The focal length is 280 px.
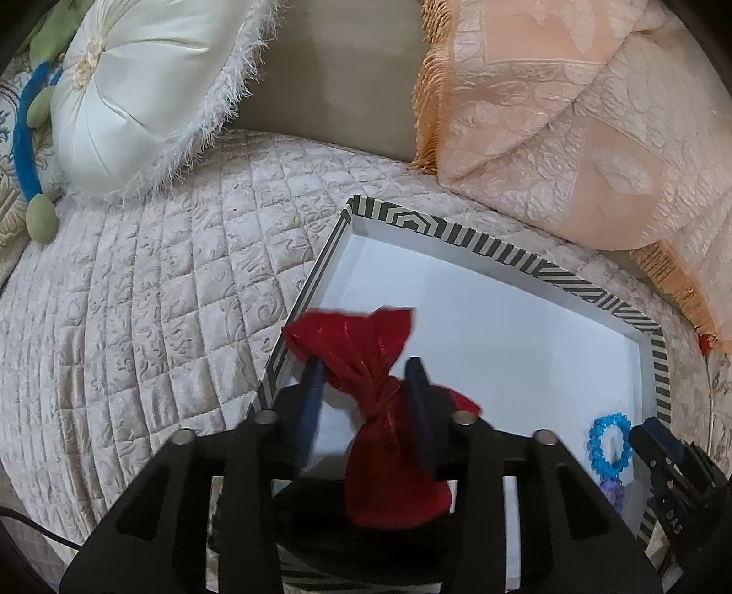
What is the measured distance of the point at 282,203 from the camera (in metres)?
0.231

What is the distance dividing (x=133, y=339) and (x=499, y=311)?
27.1 centimetres

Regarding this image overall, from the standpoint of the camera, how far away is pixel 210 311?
0.176m

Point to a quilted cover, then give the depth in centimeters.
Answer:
(160,297), 17.5 centimeters

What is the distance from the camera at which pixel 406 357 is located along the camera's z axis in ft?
0.549

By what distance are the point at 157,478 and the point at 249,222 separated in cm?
20.7

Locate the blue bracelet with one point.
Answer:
(609, 441)

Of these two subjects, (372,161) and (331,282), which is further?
(372,161)

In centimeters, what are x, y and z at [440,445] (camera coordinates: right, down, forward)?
(2.2, 4.1, 7.0)

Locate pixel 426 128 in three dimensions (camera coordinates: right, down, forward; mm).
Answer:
(59, -157, 220)

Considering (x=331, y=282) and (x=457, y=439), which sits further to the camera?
(x=331, y=282)

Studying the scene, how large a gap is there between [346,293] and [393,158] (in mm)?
203

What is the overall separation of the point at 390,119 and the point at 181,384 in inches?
12.45

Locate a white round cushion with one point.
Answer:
(133,92)

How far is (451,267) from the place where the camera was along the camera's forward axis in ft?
0.663

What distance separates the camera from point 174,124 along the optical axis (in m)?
0.170

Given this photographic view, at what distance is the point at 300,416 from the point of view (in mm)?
79

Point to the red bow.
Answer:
(373, 411)

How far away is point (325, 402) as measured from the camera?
151 millimetres

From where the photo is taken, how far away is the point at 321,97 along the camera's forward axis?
269mm

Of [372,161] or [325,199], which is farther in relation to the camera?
[372,161]
